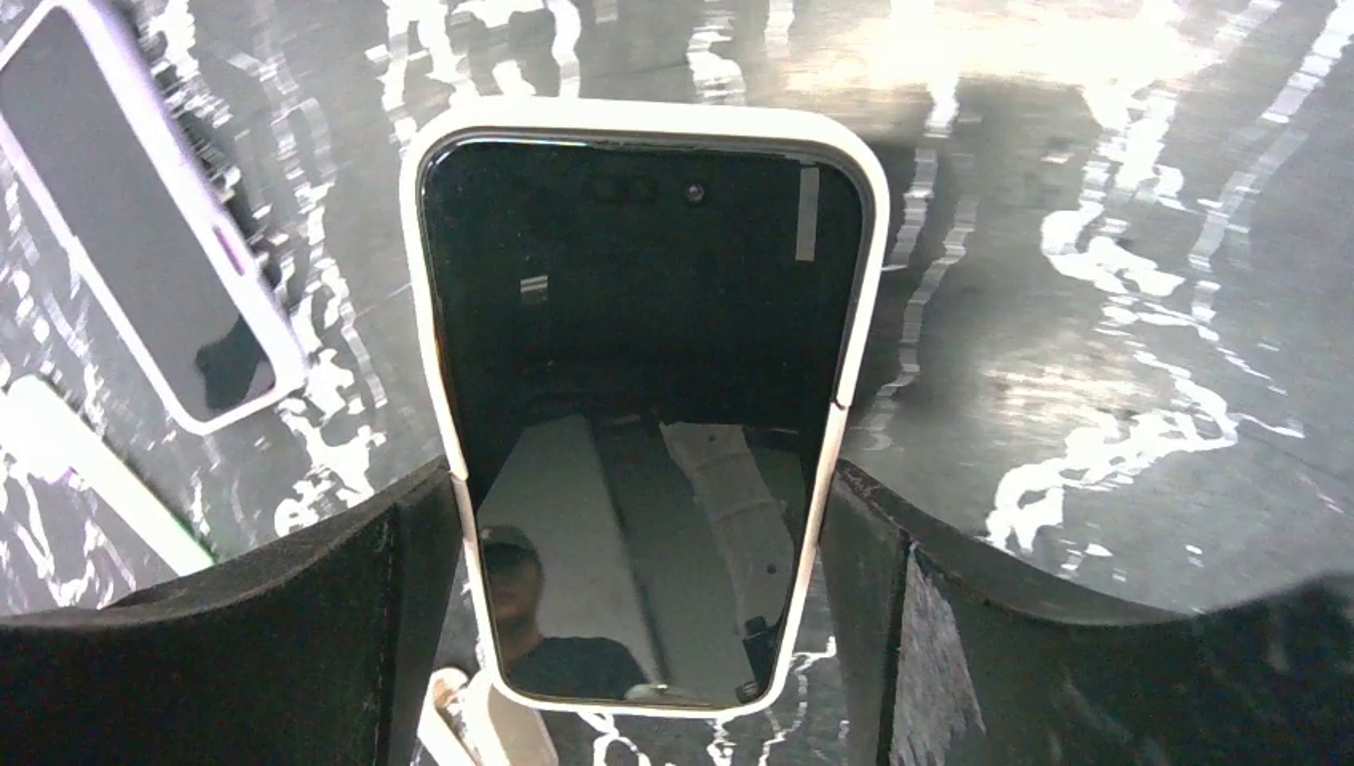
Can I get the width of the phone seen at (645,238)? Reply in plain English.
For the phone seen at (645,238), the width is 7.3 centimetres.

camera to the phone seen at (645,238) distance pls
Reply in plain English.
From the lens, the phone seen at (645,238) is about 10.7 centimetres away.

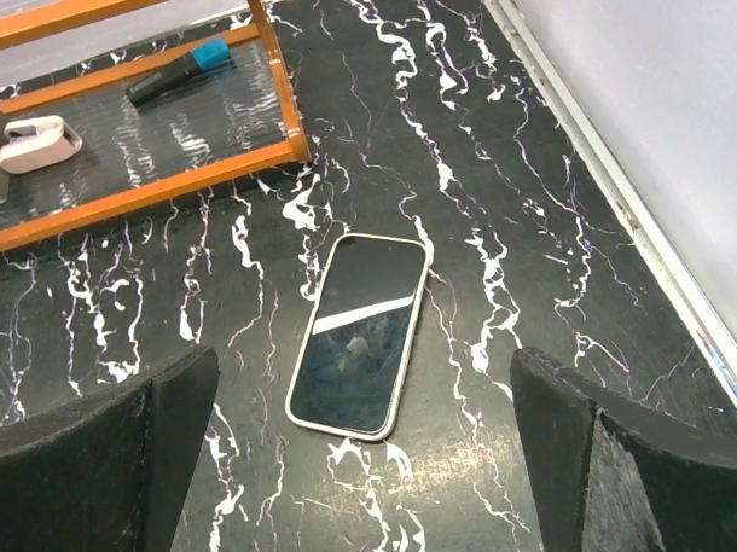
camera to the phone seen at (354,355) distance pls
Reply in plain English.
From the lens, the phone seen at (354,355) is about 37.7 centimetres away.

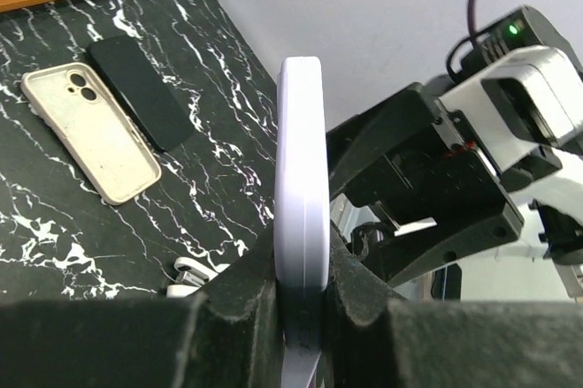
camera to the beige phone case seen at (95,129) distance pls
Reply in plain English.
From the lens, the beige phone case seen at (95,129) is about 40.3 centimetres away.

